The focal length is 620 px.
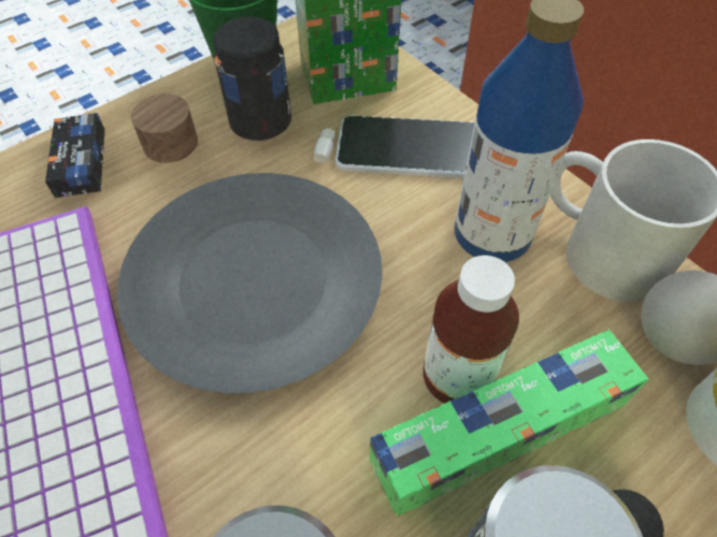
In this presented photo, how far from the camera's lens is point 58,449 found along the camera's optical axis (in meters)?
0.41

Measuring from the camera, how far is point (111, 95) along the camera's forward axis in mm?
1801

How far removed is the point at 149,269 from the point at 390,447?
0.809 ft

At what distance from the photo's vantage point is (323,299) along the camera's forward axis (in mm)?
486

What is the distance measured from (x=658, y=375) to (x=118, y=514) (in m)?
0.38

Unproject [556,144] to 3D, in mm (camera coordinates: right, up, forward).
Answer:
(129, 81, 405)

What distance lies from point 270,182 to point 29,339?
0.752 ft

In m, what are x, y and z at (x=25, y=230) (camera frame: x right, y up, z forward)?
(-0.280, 0.032, 0.510)

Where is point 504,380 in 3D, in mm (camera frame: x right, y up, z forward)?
(94, -73, 401)

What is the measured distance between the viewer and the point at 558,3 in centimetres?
35.8

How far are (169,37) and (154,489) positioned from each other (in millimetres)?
1858

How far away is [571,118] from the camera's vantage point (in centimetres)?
39.3

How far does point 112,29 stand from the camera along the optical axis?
78.10 inches

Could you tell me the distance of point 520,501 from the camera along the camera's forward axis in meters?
0.30

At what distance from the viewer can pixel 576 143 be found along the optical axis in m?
0.91

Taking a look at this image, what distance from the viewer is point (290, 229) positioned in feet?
1.73

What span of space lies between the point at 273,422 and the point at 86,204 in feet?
0.90
